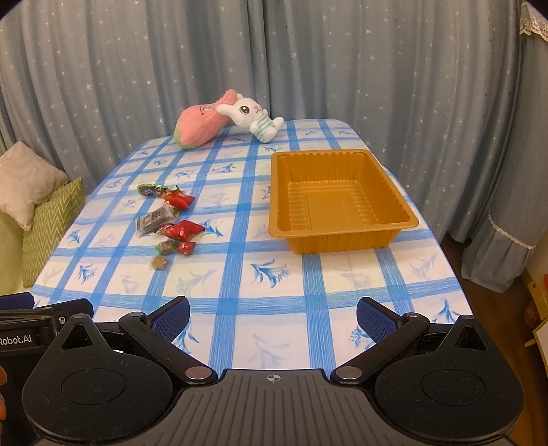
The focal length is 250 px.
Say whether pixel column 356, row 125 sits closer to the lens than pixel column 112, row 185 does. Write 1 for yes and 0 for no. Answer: 0
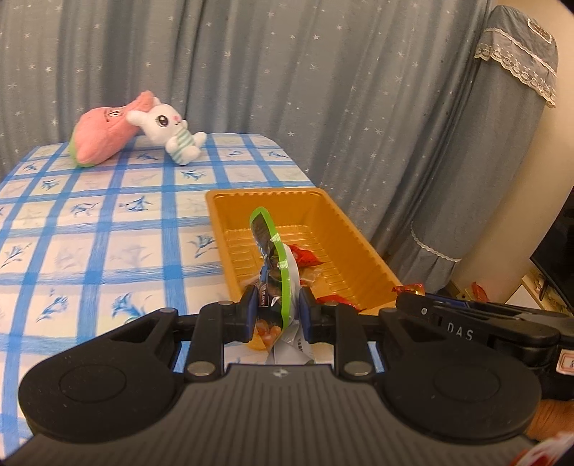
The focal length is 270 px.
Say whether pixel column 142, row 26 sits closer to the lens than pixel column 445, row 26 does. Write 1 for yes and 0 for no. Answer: 1
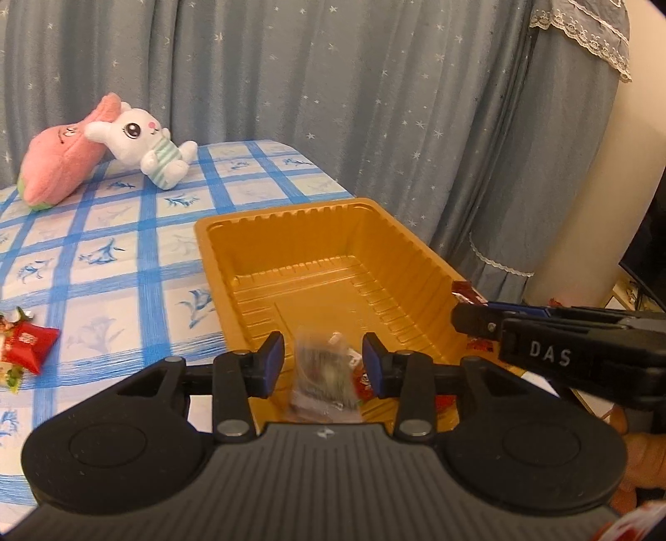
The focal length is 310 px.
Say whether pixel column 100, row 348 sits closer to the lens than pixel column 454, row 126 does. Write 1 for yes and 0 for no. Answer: 1
